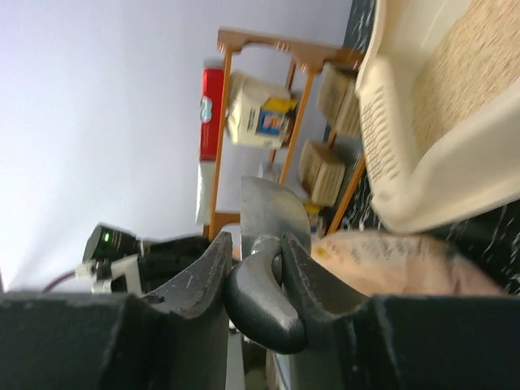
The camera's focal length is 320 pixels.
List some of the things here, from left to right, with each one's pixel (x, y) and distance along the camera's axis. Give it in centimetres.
1. red box: [213, 73]; 55.8 cm
2. beige box: [261, 112]; 58.0 cm
3. wooden shelf rack: [309, 58]; 54.5 cm
4. beige box: [321, 172]; 68.5 cm
5. beige box: [337, 100]; 61.7 cm
6. beige plastic bag: [371, 262]; 31.5 cm
7. white plastic container: [474, 168]; 24.0 cm

